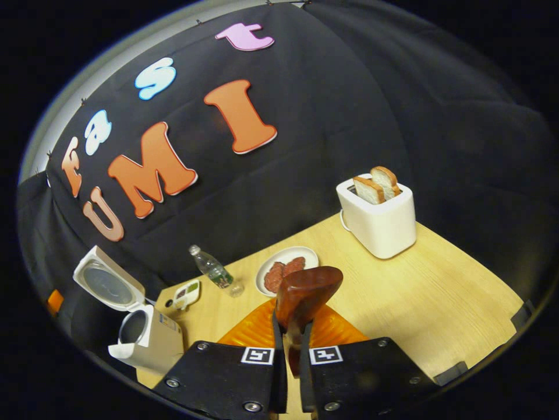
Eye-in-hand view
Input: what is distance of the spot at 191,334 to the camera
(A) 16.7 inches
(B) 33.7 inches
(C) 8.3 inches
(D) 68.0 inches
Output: A
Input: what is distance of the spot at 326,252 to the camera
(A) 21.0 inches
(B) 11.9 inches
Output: A
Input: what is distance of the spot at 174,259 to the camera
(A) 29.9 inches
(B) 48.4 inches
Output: A
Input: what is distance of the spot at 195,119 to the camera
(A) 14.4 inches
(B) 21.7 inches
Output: B
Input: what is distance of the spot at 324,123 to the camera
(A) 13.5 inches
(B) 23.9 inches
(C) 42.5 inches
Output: B
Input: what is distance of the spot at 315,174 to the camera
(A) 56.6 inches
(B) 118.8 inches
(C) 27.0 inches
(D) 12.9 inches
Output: C
